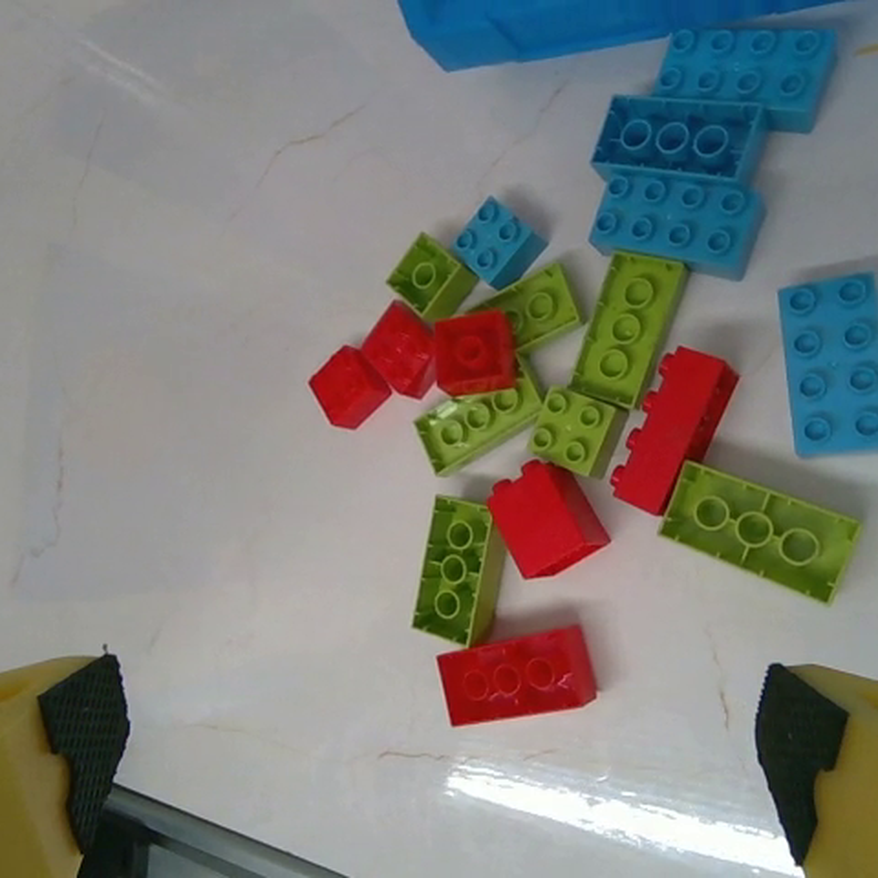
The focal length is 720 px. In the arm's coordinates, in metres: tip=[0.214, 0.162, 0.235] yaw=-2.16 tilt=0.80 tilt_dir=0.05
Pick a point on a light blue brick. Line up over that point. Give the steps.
Light blue brick: at (831, 319)
Spot straight below the gripper: (734, 596)
Offset right in the image ≈ 0.042 m
Offset up in the image ≈ 0.101 m
Image right, in the arm's axes = (cos(yaw), sin(yaw)) = (cos(-2.16), sin(-2.16)) = (-0.556, -0.831)
Image up, in the arm's axes = (-sin(yaw), cos(yaw)) = (0.831, -0.556)
Move = offset right × image right + offset up × image up = 0.042 × (-0.556, -0.831) + 0.101 × (0.831, -0.556) = (0.061, -0.091) m
New position = tip + move = (0.214, 0.162) + (0.061, -0.091) = (0.275, 0.071) m
Length of the move = √(0.061² + (-0.091)²) = 0.110 m
Lined up before the move (within 0.02 m)? 0.110 ≥ 0.02, so no
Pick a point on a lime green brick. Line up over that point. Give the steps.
Lime green brick: at (778, 538)
Spot straight below the gripper: (734, 596)
Offset right in the image ≈ 0.020 m
Offset up in the image ≈ 0.023 m
Image right, in the arm's axes = (cos(yaw), sin(yaw)) = (cos(-2.16), sin(-2.16)) = (-0.556, -0.831)
Image up, in the arm's axes = (-sin(yaw), cos(yaw)) = (0.831, -0.556)
Move = offset right × image right + offset up × image up = 0.020 × (-0.556, -0.831) + 0.023 × (0.831, -0.556) = (0.008, -0.029) m
New position = tip + move = (0.214, 0.162) + (0.008, -0.029) = (0.222, 0.133) m
Length of the move = √(0.008² + (-0.029)²) = 0.030 m
Lined up before the move (within 0.02 m)? 0.030 ≥ 0.02, so no
